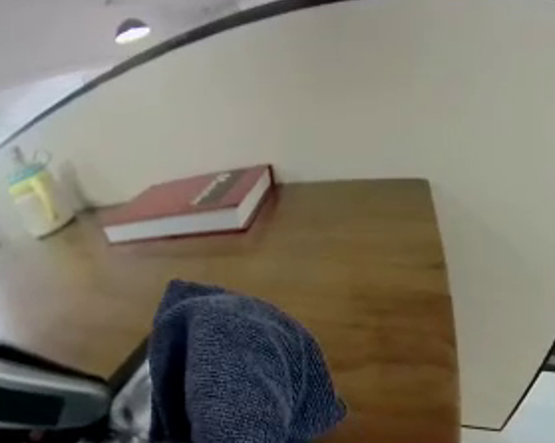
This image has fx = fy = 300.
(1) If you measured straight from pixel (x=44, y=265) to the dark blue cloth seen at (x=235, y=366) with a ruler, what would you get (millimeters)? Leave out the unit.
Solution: 536
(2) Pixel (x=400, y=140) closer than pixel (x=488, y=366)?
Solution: Yes
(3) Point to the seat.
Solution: Not visible
